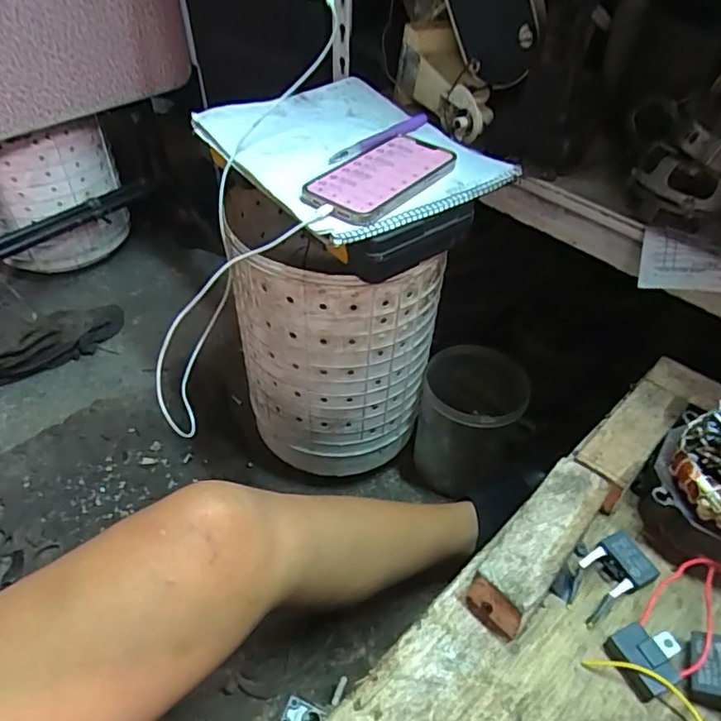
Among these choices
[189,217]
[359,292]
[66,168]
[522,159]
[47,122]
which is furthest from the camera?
[189,217]

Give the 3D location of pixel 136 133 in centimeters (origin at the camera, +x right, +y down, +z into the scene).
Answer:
(-41.3, -41.8, 103.3)

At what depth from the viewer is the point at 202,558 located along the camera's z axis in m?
0.395

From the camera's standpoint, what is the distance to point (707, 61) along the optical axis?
552mm

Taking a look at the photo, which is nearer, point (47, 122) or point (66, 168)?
point (47, 122)

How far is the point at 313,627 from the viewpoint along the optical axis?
663 mm

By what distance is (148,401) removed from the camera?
884 mm

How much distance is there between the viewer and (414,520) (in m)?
0.609

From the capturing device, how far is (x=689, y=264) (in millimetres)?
504

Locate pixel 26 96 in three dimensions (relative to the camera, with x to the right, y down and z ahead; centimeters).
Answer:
(-48.6, -38.5, 81.7)

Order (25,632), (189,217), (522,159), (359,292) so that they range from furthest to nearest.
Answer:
(189,217) > (522,159) > (359,292) > (25,632)

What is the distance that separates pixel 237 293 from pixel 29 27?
51.3 centimetres

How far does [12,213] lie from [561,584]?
1055 mm

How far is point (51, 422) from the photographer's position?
0.870 metres

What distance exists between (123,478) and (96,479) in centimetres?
3.7

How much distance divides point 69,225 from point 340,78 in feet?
1.887

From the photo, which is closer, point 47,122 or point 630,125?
point 630,125

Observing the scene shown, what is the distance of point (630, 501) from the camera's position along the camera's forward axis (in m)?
0.432

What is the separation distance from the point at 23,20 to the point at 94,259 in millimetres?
470

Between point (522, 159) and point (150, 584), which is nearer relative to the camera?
point (150, 584)

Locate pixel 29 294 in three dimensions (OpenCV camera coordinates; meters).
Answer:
(-0.660, -0.131, 1.119)

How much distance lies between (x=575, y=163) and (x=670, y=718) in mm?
506

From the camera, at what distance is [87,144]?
3.286 feet
